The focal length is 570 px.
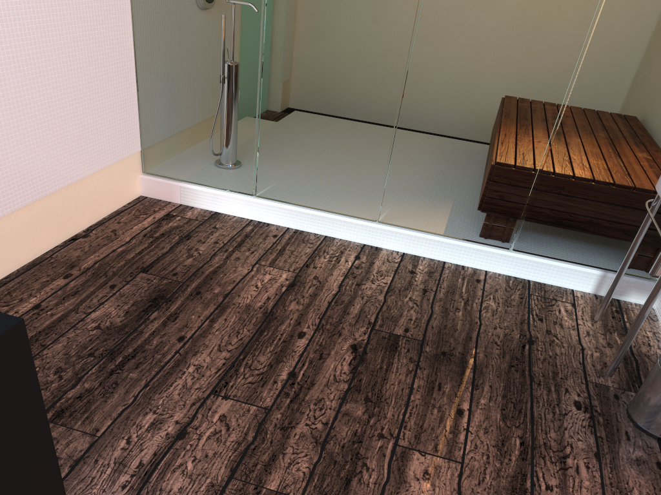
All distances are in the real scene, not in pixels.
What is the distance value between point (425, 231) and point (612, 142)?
0.93 metres

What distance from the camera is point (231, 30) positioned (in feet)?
8.76

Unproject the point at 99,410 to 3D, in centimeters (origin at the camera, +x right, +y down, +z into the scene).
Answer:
(-74, 45, 182)

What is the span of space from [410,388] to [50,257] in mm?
1694

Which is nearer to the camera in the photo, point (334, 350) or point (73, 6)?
point (334, 350)

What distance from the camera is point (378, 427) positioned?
6.18 ft

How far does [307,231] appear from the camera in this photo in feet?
10.1

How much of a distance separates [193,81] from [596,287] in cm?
222

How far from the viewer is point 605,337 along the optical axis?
2483mm

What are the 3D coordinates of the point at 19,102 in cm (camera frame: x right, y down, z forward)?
(-121, -65, 222)

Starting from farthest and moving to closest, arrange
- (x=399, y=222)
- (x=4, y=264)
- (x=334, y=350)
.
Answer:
(x=399, y=222), (x=4, y=264), (x=334, y=350)

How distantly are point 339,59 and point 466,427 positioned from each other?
1684 millimetres

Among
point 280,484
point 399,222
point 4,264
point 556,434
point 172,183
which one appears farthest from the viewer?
point 172,183

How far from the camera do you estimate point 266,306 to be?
2412 mm

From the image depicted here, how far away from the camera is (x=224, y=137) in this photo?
2948mm

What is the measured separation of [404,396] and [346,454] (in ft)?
1.15

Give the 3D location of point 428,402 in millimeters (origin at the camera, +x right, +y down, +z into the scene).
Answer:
(344, 465, 2010)

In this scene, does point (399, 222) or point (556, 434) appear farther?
point (399, 222)

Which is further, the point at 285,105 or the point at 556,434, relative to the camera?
the point at 285,105

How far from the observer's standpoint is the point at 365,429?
1871 mm

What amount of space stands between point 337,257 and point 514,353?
38.6 inches

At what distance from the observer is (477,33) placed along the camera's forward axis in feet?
7.84

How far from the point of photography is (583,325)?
2549 millimetres
